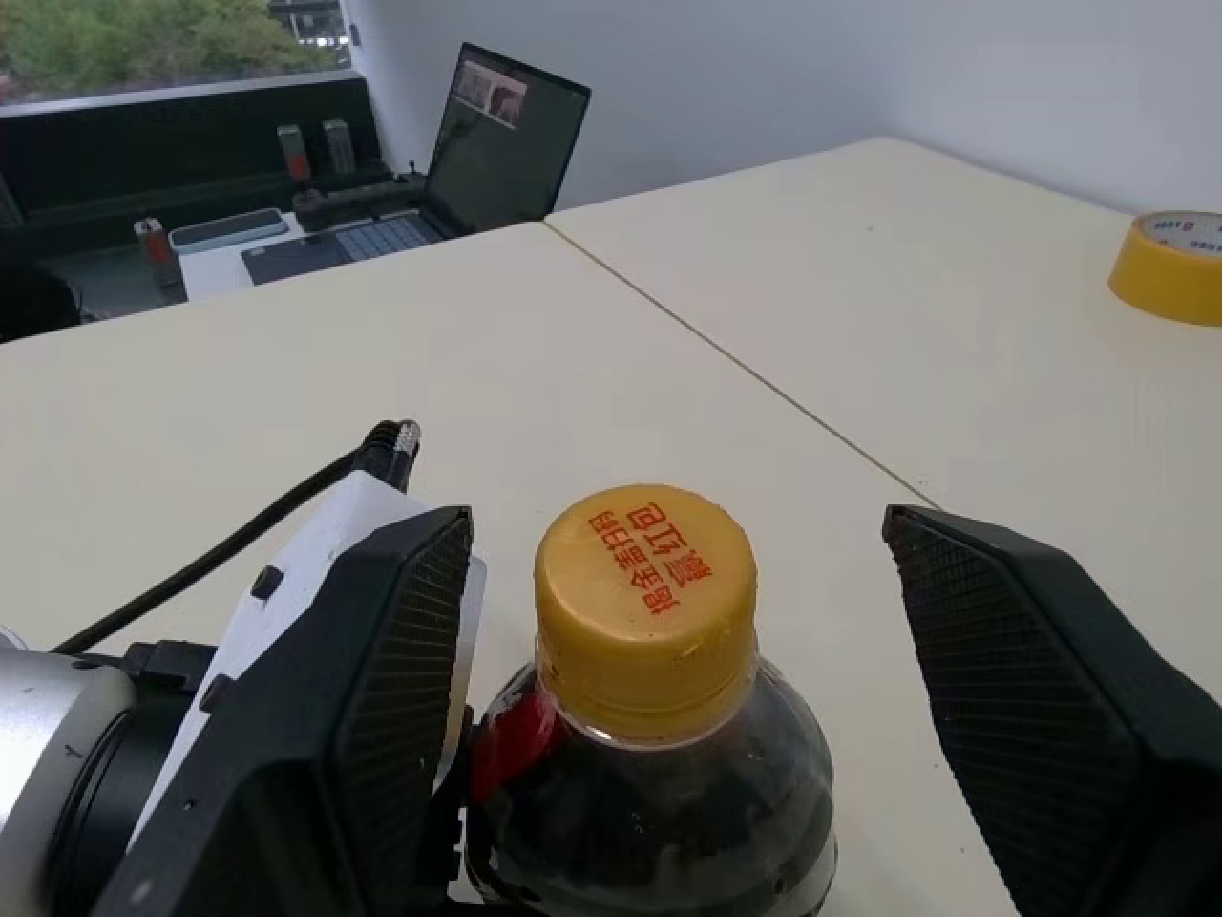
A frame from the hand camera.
the yellow cap at (646, 568) grasp width - 2.6 centimeters
spatial distance the laptop at (510, 119) to the yellow cap at (646, 568) - 87.9 centimeters
the yellow cap at (646, 568) observed depth - 9.1 centimeters
the laptop or the bottle farther away - the laptop
